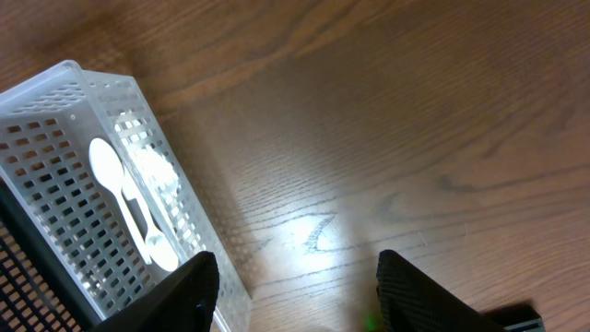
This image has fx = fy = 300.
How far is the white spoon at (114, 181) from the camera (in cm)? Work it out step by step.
Actual size: about 14.3 cm
Edge pixels: (93, 139), (146, 245)
Size in pixels = sqrt((146 - 93)^2 + (245 - 139)^2) = 119 px
Depth = focal length * actual size / size in pixels = 300 * 14.3 / 119 = 36.1 cm
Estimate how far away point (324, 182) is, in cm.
34.4
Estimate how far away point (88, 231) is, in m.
0.33
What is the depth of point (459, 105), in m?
0.31
